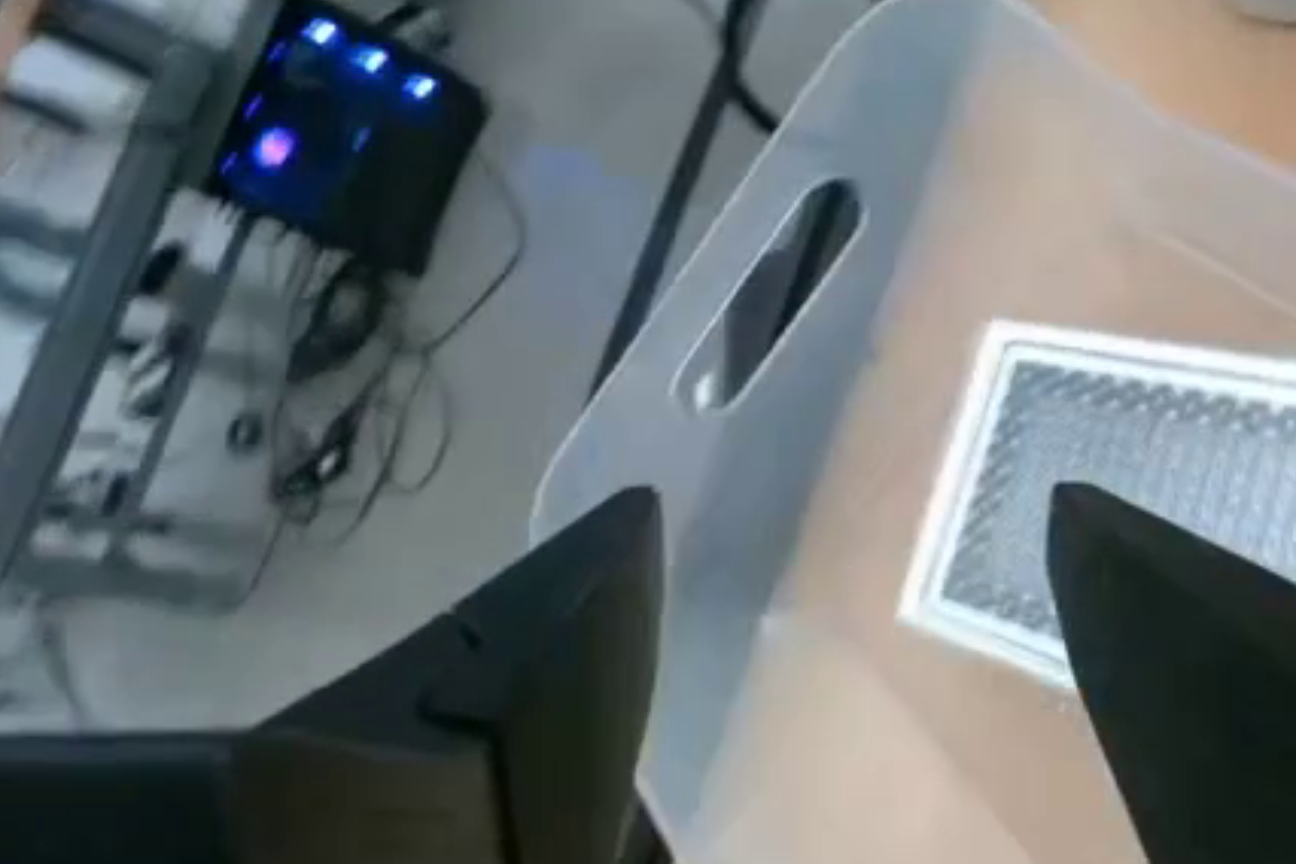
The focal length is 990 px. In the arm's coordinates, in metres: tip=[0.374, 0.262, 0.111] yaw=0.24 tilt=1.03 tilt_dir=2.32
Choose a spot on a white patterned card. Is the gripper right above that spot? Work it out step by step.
White patterned card: at (1206, 503)
Where the gripper would land: (1178, 660)
Gap right in the picture: about 0.012 m
Gap up in the picture: about 0.026 m
Picture right, in the arm's axes = (cos(yaw), sin(yaw)) = (cos(0.24), sin(0.24)) = (0.971, 0.238)
Picture up, in the arm's axes = (-sin(yaw), cos(yaw)) = (-0.238, 0.971)
Move = gap right * picture right + gap up * picture up = 0.012 * (0.971, 0.238) + 0.026 * (-0.238, 0.971) = (0.005, 0.028) m
New position = tip + move = (0.374, 0.262) + (0.005, 0.028) = (0.379, 0.290) m
Distance to move = sqrt(0.005^2 + 0.028^2) = 0.028 m
Lined up (within 0.02 m)? 0.028 >= 0.02, so no
